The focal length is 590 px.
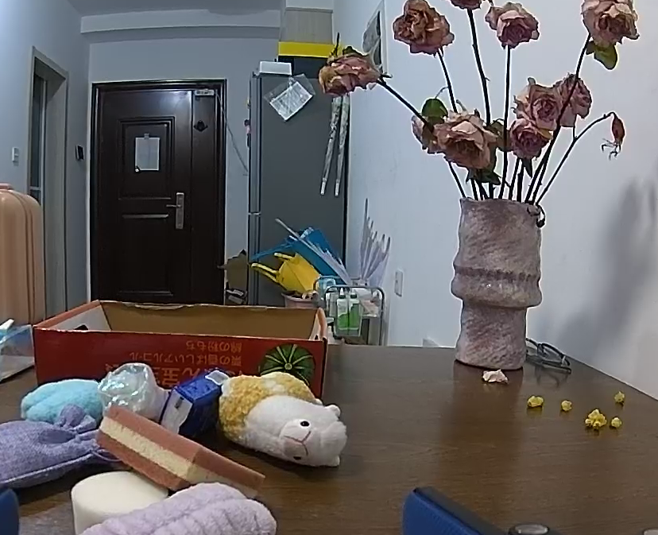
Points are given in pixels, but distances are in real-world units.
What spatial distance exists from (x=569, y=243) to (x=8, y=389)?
0.909 meters

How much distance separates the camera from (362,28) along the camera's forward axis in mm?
2826

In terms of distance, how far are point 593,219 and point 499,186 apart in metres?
0.235

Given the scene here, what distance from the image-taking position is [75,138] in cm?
433.4

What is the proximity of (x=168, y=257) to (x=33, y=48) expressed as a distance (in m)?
2.173

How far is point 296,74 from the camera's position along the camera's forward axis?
331.3cm

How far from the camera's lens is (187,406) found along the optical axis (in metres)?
0.453

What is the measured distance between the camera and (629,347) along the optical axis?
796 millimetres

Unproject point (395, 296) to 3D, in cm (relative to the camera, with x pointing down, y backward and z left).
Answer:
(10.5, -225.9, -25.4)

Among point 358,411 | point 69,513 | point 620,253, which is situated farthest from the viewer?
point 620,253

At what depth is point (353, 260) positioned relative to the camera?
3.075 metres

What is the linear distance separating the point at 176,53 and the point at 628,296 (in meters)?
4.682

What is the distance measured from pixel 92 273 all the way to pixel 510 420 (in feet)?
15.686

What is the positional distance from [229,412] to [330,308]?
1866 mm

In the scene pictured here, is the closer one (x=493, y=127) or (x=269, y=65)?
(x=493, y=127)

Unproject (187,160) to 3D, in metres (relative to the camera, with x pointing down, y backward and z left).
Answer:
(-0.927, -4.880, 1.165)

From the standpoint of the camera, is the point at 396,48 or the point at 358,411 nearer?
the point at 358,411

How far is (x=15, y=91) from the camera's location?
310.5cm

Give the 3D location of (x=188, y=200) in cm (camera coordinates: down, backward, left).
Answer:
(-57.8, -490.8, 116.9)

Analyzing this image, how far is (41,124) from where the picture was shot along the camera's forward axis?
387.5 cm

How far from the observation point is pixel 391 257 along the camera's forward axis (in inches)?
91.84

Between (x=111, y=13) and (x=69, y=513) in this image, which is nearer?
(x=69, y=513)

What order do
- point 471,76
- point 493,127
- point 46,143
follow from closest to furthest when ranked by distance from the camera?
point 493,127
point 471,76
point 46,143
